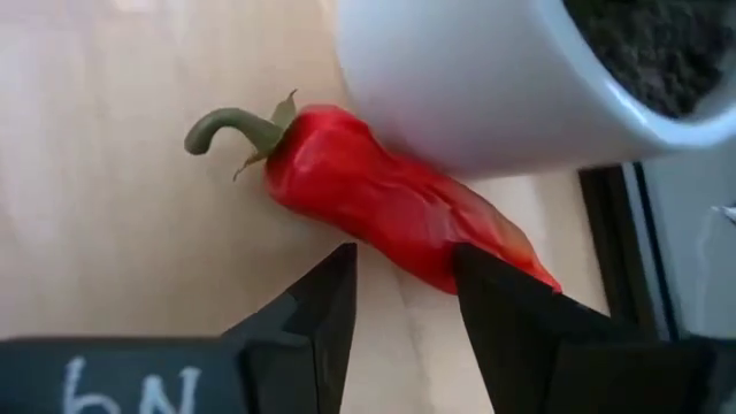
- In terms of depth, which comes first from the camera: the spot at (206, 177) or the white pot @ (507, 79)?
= white pot @ (507, 79)
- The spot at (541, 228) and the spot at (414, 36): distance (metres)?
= 0.108
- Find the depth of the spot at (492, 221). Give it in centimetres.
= 11.6
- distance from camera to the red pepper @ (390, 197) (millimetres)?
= 102
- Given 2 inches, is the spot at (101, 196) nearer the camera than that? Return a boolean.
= false
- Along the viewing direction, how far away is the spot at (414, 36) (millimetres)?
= 99
